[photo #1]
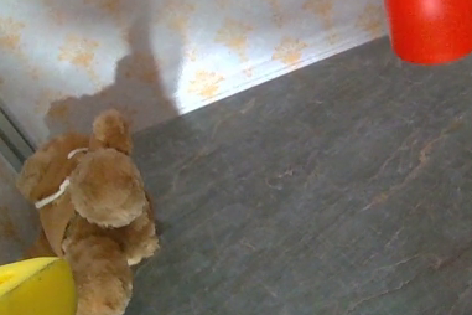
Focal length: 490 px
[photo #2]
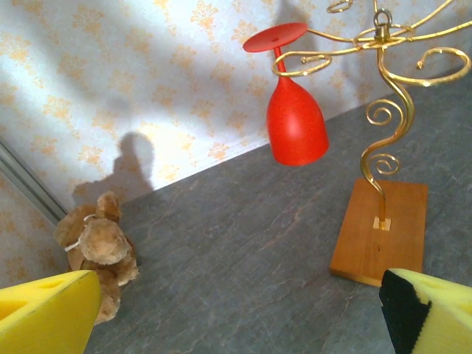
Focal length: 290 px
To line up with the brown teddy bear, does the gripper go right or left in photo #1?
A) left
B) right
A)
